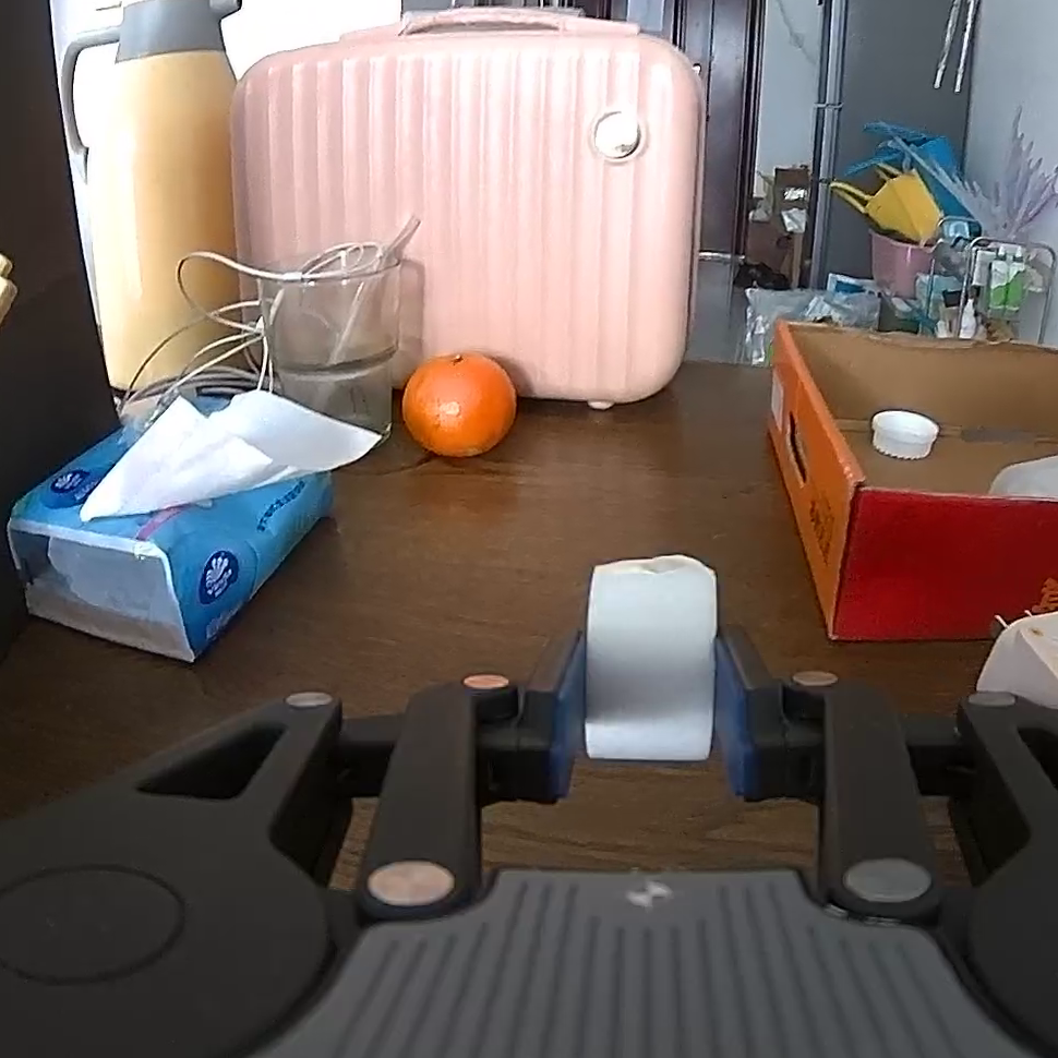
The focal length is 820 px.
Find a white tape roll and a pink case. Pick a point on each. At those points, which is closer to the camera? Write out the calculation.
White tape roll: at (653, 612), depth ≈ 14.5 cm
Pink case: at (490, 124), depth ≈ 44.0 cm
Compare the depths: 14.5 < 44.0
Closer to the camera: white tape roll
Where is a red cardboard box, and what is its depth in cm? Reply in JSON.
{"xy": [908, 548], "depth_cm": 29.4}
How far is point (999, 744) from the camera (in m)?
0.084
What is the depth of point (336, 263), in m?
0.468
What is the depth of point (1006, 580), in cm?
30.2
